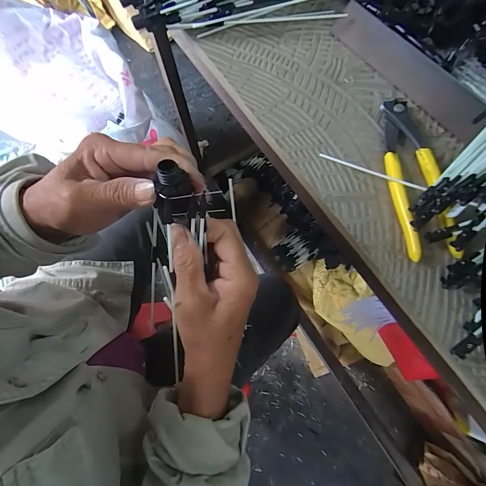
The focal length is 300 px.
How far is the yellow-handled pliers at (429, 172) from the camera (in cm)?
27.6
